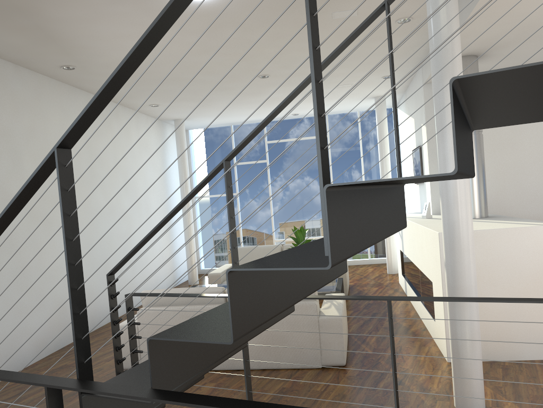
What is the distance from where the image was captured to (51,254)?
4080 millimetres

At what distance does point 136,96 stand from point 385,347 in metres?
3.71

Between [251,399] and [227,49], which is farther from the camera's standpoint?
[227,49]

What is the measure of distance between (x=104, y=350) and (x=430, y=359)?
8.53ft

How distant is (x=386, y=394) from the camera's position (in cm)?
264

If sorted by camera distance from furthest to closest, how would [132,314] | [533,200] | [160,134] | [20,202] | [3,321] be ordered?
[160,134]
[533,200]
[3,321]
[132,314]
[20,202]

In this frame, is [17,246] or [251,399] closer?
[251,399]

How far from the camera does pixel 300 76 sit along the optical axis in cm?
493

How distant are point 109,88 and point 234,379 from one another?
7.66ft

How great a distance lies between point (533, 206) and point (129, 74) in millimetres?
4421

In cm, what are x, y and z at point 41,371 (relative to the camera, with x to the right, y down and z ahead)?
(-173, 117, 353)

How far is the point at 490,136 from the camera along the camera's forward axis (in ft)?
15.2

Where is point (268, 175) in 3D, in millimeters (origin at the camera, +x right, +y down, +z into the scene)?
(-56, -670, 7639)

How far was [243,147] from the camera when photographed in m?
2.03

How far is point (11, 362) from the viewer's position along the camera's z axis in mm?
3513

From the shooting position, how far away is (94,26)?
317cm

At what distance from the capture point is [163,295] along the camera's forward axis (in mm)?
2254

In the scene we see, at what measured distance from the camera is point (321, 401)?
2625mm

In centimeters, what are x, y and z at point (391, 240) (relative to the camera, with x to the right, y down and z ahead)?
(162, 33, 637)

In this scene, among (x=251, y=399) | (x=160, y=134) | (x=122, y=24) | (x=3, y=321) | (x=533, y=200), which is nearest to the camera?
(x=251, y=399)

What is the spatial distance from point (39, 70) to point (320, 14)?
2439mm

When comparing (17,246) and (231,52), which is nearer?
(17,246)

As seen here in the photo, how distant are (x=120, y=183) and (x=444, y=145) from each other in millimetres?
4037
